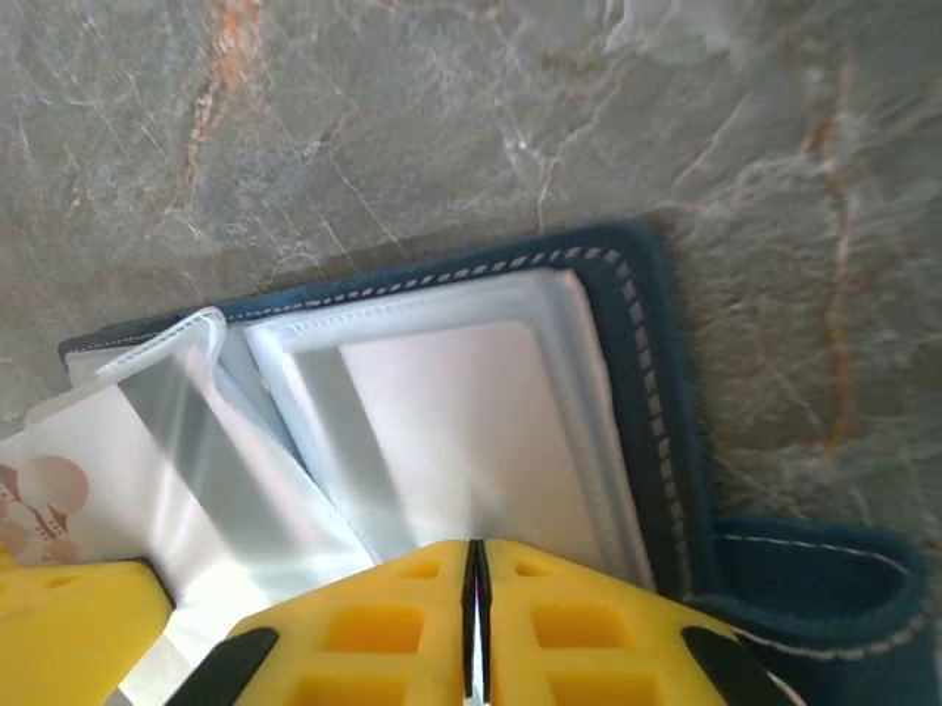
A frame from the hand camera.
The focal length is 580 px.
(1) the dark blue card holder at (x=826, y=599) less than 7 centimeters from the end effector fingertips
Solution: Yes.
